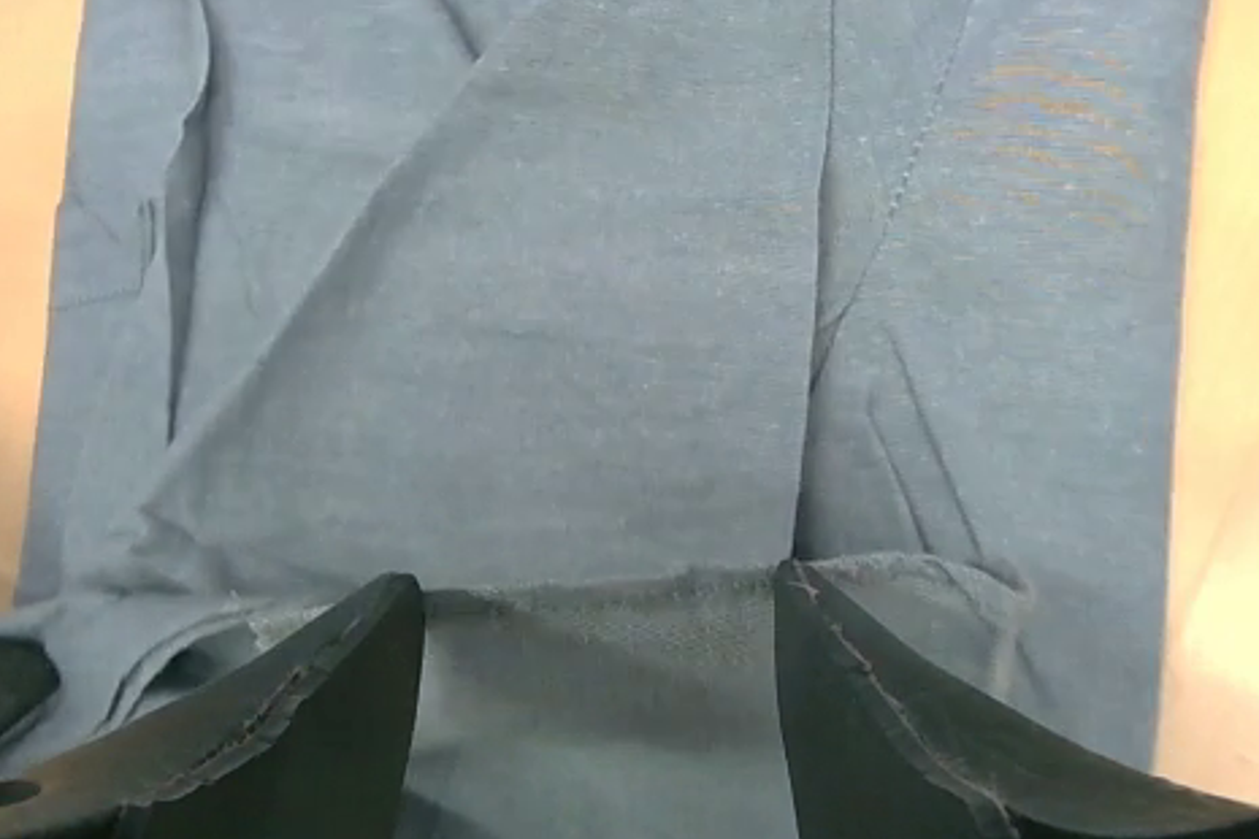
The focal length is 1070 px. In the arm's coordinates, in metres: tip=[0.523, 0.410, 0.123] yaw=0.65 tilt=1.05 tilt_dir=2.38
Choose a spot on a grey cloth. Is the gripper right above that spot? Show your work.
Grey cloth: at (594, 193)
Where the gripper would land: (705, 601)
Error right in the image ≈ -0.025 m
Error up in the image ≈ 0.093 m
Image right, in the arm's axes = (cos(yaw), sin(yaw)) = (cos(0.65), sin(0.65)) = (0.796, 0.605)
Image up, in the arm's axes = (-sin(yaw), cos(yaw)) = (-0.605, 0.796)
Move = error right · image right + error up · image up = -0.025 · (0.796, 0.605) + 0.093 · (-0.605, 0.796) = (-0.076, 0.059) m
New position = tip + move = (0.523, 0.410) + (-0.076, 0.059) = (0.447, 0.469) m
Distance to move = √((-0.076)² + 0.059²) = 0.096 m
Lined up (within 0.02 m)? 0.096 ≥ 0.02, so no
